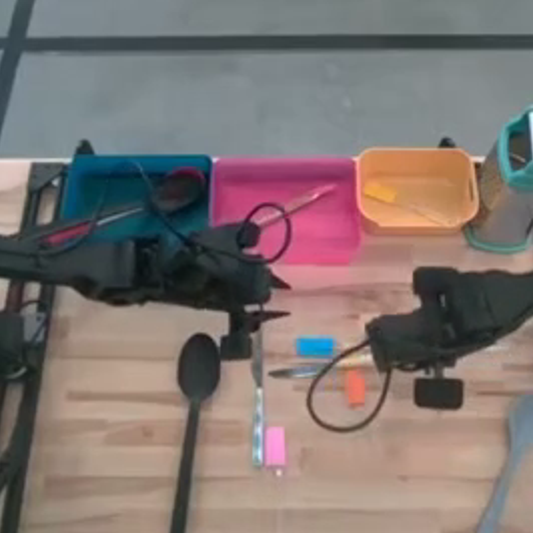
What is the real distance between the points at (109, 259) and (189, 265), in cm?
9.6
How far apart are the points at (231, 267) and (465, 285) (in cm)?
29.1
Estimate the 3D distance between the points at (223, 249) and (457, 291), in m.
0.267
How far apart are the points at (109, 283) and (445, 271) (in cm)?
43.5
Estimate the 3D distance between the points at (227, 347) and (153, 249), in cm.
16.7
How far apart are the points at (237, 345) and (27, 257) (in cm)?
27.6
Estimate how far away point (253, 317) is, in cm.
84.4
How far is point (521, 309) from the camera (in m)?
0.657
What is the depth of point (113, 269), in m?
0.736
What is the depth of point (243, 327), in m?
0.832
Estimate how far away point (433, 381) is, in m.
0.825
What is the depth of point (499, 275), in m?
0.675
